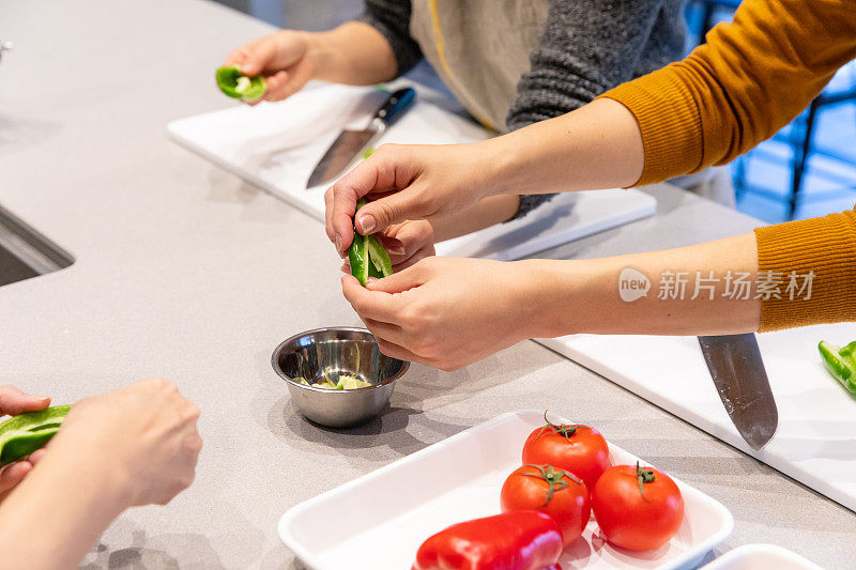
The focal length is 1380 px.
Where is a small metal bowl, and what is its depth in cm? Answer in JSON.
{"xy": [336, 363], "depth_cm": 122.6}
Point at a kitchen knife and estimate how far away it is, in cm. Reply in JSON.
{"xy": [743, 385], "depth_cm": 120.9}
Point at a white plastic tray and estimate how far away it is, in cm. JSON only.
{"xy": [465, 494], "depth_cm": 110.3}
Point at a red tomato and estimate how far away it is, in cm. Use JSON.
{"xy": [637, 507], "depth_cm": 101.2}
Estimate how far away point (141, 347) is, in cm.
126.7
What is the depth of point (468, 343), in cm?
111.7
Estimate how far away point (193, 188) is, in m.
1.599
